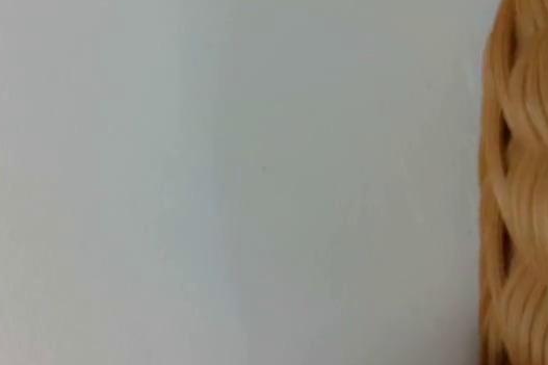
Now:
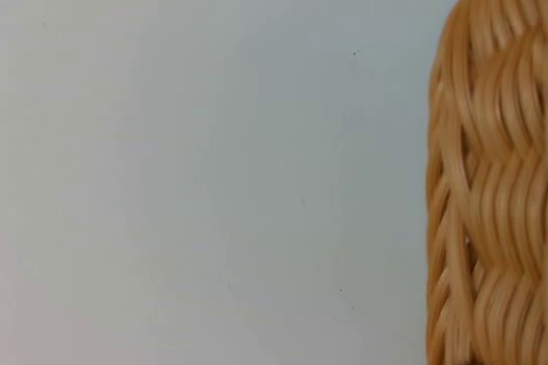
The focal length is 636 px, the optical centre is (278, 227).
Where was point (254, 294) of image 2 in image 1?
[317, 164]
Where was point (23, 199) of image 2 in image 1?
out of view
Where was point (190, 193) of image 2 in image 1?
out of view
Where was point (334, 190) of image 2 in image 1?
out of view
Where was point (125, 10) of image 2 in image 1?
out of view
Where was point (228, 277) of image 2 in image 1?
[256, 144]
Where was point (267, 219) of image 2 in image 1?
[309, 5]
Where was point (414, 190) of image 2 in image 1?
out of view
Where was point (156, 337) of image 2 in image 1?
[144, 295]
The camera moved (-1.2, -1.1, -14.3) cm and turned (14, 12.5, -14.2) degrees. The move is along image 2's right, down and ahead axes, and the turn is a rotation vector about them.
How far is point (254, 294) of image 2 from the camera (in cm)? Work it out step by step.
Same point in image 1: (317, 164)
Lens distortion: small
Corrected for the turn = (317, 164) rotated by (-14, -12.5, 14.2) degrees = (173, 314)
Disparity in x = 173 − 254 = -81 px
Pixels from centre = 173 − 278 = -105 px
Depth = (focal length × move right − pixels from centre × move ahead) / disparity = (636 × (-1.2) − (-105) × (-14.3)) / (-81) = (-763.2 − 1501.5) / (-81) = -2264.7 / (-81) = 28.0 cm
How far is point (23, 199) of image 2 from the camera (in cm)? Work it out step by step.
Same point in image 1: out of view, so can't triangulate
Depth ≈ 24.9 cm
